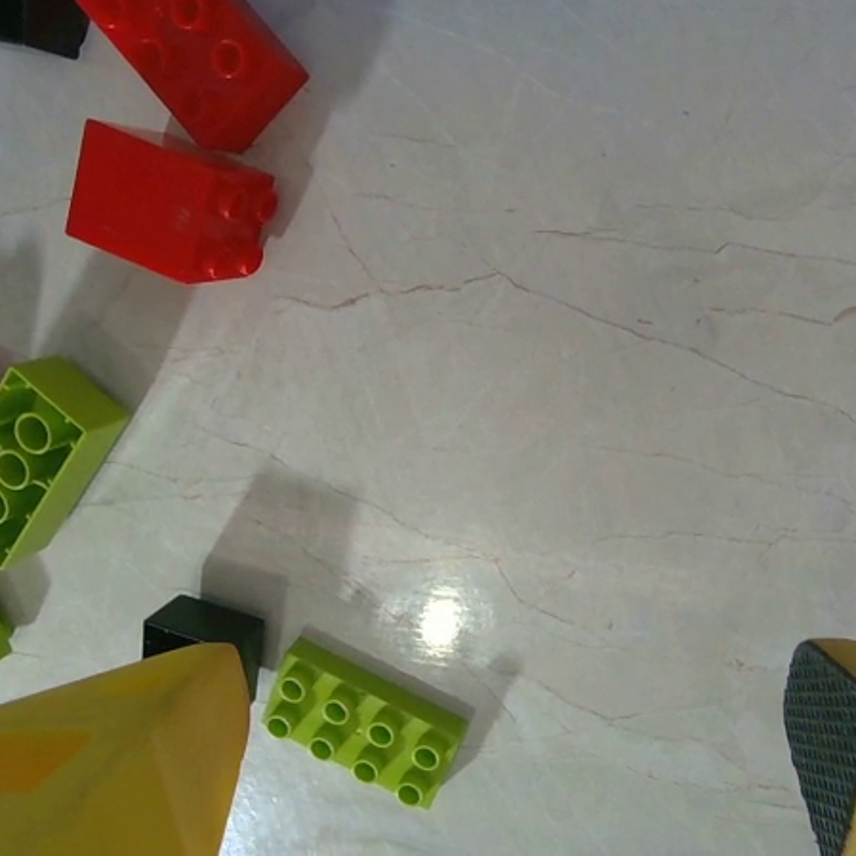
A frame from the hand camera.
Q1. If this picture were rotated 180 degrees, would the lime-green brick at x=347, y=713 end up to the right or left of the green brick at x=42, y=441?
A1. left

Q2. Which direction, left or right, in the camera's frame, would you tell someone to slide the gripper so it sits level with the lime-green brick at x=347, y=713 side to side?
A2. left

